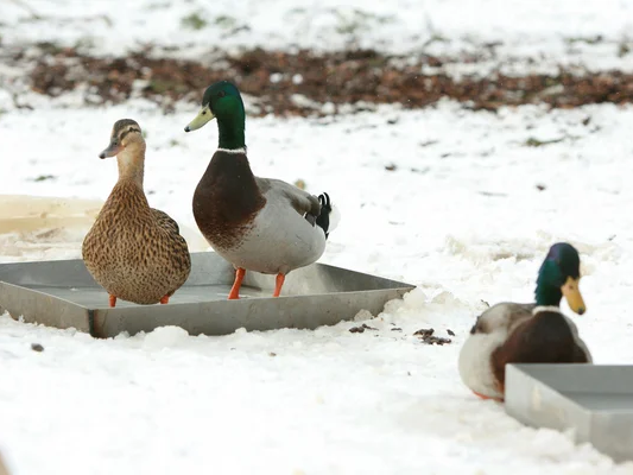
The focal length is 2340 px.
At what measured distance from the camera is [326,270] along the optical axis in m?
8.89

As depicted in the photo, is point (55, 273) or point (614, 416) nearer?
point (614, 416)

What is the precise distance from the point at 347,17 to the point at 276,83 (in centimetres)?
329

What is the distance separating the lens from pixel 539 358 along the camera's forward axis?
5.52 metres

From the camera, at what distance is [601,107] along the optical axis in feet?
55.9

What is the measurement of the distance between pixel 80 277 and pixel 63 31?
42.3 ft

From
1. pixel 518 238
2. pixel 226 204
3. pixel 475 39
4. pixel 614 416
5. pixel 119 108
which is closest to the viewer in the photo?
pixel 614 416

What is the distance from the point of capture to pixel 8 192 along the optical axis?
12.8 m

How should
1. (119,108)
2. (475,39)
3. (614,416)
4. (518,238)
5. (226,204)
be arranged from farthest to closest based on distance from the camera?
1. (475,39)
2. (119,108)
3. (518,238)
4. (226,204)
5. (614,416)

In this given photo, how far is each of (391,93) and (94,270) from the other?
1097 centimetres

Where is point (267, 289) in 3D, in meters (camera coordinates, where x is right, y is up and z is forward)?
(-0.19, -0.20, 9.12)

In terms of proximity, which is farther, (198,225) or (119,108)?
(119,108)

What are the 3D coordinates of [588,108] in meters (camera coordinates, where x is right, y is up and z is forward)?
(1.98, 0.94, 17.03)

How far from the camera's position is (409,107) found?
17.7 m

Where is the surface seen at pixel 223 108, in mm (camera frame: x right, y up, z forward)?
(-327, 455, 8259)

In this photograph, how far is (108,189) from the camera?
523 inches

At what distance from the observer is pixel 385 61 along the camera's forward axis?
2022 centimetres

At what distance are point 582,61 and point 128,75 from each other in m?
3.85

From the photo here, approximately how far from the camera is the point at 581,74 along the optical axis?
19.1 metres

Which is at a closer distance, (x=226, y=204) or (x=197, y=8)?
(x=226, y=204)

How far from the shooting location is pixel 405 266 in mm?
10054

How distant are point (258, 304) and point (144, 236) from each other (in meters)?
0.48

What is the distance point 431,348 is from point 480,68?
12566mm
